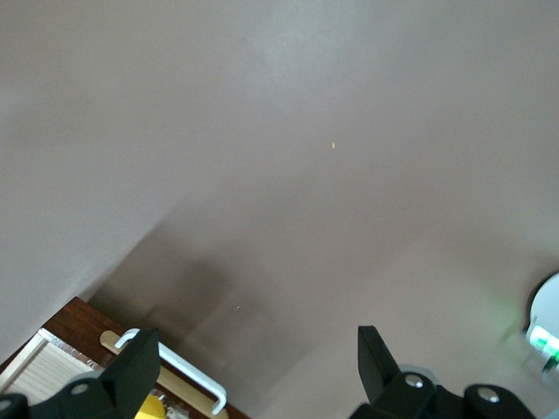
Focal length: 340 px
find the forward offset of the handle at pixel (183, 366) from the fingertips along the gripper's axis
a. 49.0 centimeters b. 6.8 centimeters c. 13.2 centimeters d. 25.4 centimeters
d
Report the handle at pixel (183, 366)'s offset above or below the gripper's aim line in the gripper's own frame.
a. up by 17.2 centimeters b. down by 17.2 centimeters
b
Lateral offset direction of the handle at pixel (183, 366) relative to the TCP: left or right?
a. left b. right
a
